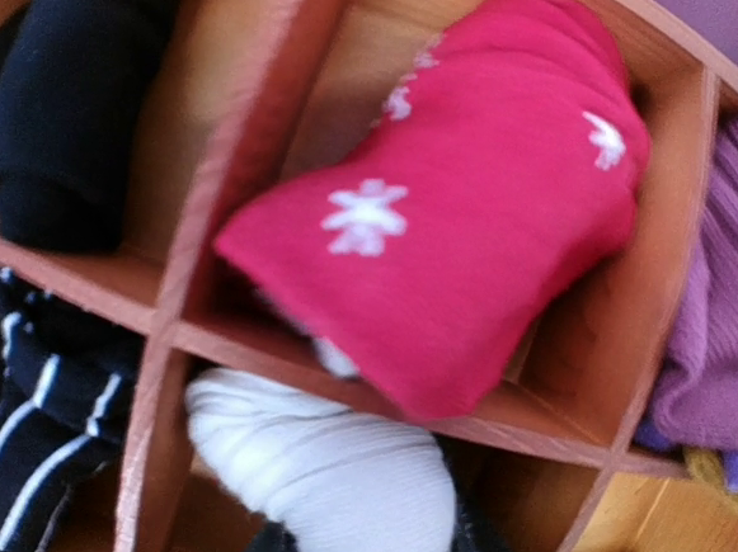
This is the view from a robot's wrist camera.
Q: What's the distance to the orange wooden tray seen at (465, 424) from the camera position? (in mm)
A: It's about 65 mm away.
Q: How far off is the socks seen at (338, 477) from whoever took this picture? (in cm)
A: Its depth is about 6.6 cm.
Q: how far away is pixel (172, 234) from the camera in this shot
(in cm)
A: Depth: 10.2 cm.
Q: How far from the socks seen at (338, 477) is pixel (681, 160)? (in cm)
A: It comes to 9.0 cm.
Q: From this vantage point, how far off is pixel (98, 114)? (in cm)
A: 6.7 cm from the camera.
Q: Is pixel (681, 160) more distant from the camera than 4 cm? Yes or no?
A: Yes
